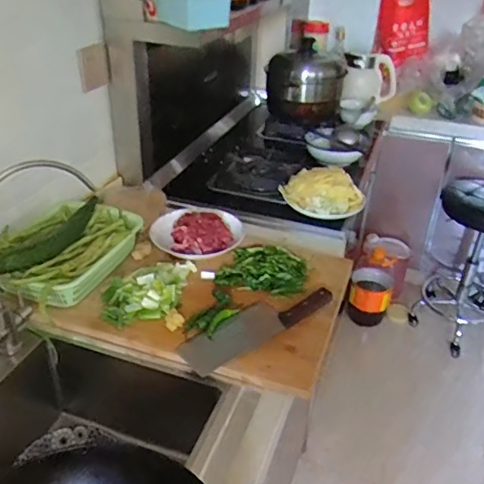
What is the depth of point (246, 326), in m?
0.897
